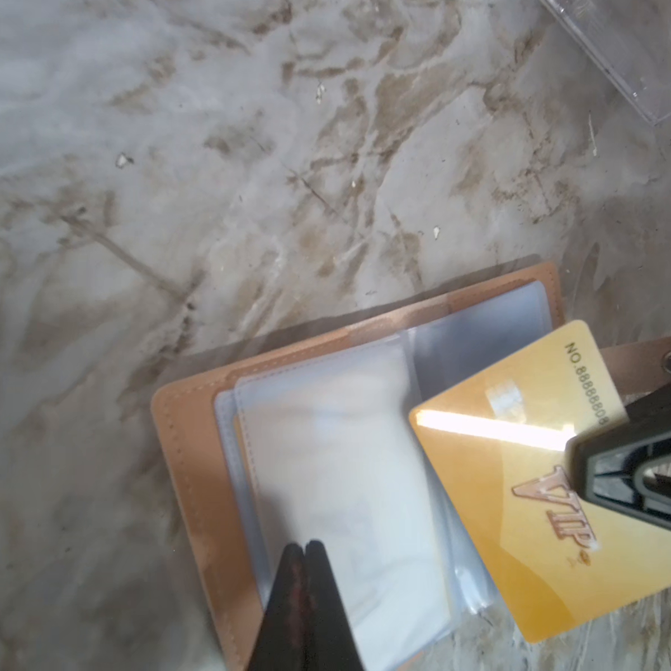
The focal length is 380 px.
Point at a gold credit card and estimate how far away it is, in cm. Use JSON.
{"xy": [528, 540], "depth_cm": 11.9}
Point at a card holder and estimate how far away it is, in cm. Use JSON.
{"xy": [199, 464], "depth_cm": 9.7}
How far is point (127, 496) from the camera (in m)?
0.094
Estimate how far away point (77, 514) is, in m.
0.090
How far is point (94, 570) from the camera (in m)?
0.091
